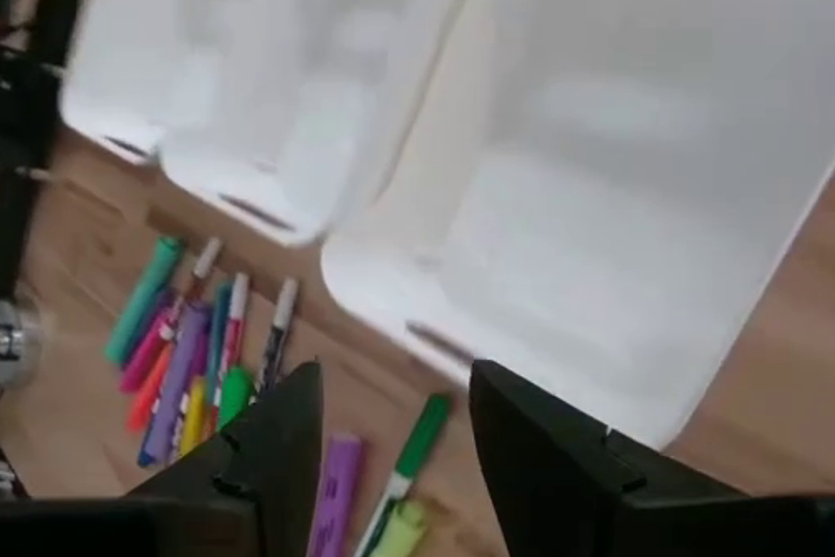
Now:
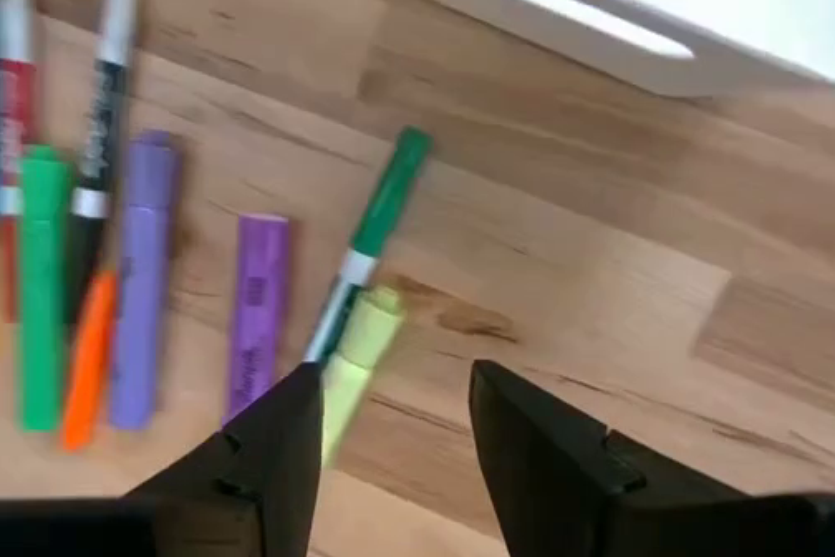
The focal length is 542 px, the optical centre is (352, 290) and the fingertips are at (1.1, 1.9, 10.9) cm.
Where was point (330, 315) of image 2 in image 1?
[375, 517]
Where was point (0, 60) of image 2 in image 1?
[229, 316]
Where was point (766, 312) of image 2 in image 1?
out of view
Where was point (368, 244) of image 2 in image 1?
[404, 468]
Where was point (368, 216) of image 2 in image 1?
[405, 450]
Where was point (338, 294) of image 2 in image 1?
[382, 502]
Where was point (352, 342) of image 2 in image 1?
[385, 541]
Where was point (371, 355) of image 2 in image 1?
[399, 555]
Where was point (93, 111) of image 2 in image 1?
[264, 353]
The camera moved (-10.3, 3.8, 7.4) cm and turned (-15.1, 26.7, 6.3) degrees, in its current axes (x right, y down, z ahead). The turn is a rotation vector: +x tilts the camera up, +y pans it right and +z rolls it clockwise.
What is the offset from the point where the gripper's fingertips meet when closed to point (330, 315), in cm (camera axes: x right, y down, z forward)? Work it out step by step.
In image 1: (375, 517)
Lens distortion: small
With the camera's turn undone = (375, 517) rotated by (15.1, -26.7, -6.3) degrees = (133, 382)
Shift in x = 133 - 330 = -197 px
Pixels from centre = 133 - 352 = -219 px
Depth = (focal length × move right - pixels from centre × move ahead) / shift = (542 × (-10.3) - (-219) × 7.4) / (-197) = (-5582.6 - (-1620.6)) / (-197) = -3962 / (-197) = 20.1 cm
Right of the camera = (x - centre x) × depth / focal length = (330 - 352) × 20.1 / 542 = -0.8 cm
Down from the camera = (y - centre y) × depth / focal length = (315 - 290) × 20.1 / 542 = 0.9 cm
Offset = (right, down, depth) - fingertips = (-0.8, 0.9, 20.1) - (1.1, 1.9, 10.9) = (-1.9, -1.0, 9.2) cm
Between the fingers? no
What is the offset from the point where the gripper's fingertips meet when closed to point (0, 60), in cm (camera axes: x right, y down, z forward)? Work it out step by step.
In image 1: (229, 316)
Lens distortion: small
With the camera's turn undone = (229, 316) rotated by (15.1, -26.7, -6.3) degrees = (-107, 191)
Shift in y = 191 - 60 = 131 px
Pixels from centre = 191 - 290 = -99 px
Depth = (focal length × move down - pixels from centre × move ahead) / shift = (542 × 3.8 - (-99) × 7.4) / 131 = (2059.6 - (-732.6)) / 131 = 2792.2 / 131 = 21.3 cm
Right of the camera ≈ -14.1 cm
Down from the camera ≈ -9.2 cm
Offset = (right, down, depth) - fingertips = (-14.1, -9.2, 21.3) - (1.1, 1.9, 10.9) = (-15.2, -11.1, 10.4) cm
Between the fingers? no
